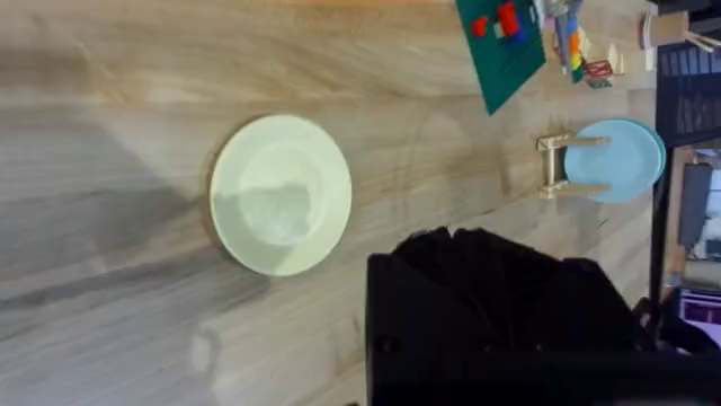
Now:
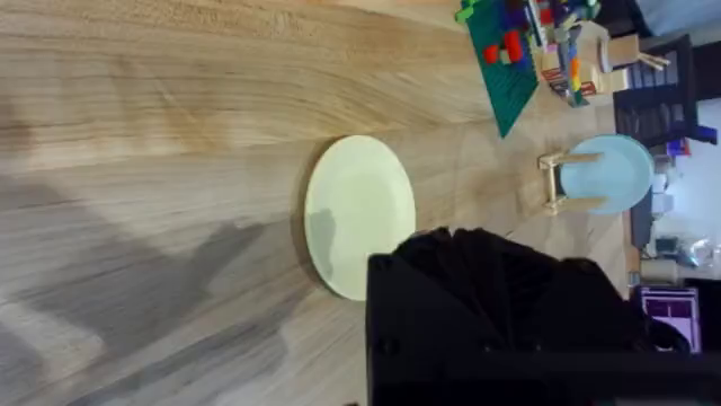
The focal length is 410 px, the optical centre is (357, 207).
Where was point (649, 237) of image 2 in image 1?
[699, 237]
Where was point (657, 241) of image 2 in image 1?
[708, 242]
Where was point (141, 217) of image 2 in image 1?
[51, 160]
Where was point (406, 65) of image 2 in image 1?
[368, 34]
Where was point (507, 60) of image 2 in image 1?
[500, 33]
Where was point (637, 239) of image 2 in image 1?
[684, 238]
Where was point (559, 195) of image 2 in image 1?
[559, 179]
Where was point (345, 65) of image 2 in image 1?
[290, 31]
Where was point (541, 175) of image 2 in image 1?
[539, 157]
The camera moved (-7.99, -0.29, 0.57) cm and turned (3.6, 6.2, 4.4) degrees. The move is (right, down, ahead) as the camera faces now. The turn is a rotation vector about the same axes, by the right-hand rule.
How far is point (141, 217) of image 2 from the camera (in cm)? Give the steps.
Match in image 1: (51, 160)
Lens distortion: small
Corrected for the turn = (51, 160) rotated by (-3.6, -6.2, -4.4) degrees = (-25, 210)
Shift in x = -25 - 141 = -166 px
Pixels from centre = -25 - 357 = -382 px
Depth = (focal length * move right - pixels from centre * move ahead) / shift = (410 * (-7.99) - (-382) * 0.57) / (-166) = (-3275.9 - (-217.74)) / (-166) = -3058.16 / (-166) = 18.4 cm
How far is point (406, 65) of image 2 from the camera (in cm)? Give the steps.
Match in image 1: (368, 34)
Lens distortion: small
Corrected for the turn = (368, 34) rotated by (-3.6, -6.2, -4.4) degrees = (312, 64)
Shift in x = 312 - 406 = -94 px
Pixels from centre = 312 - 357 = -45 px
Depth = (focal length * move right - pixels from centre * move ahead) / shift = (410 * (-7.99) - (-45) * 0.57) / (-94) = (-3275.9 - (-25.65)) / (-94) = -3250.25 / (-94) = 34.6 cm
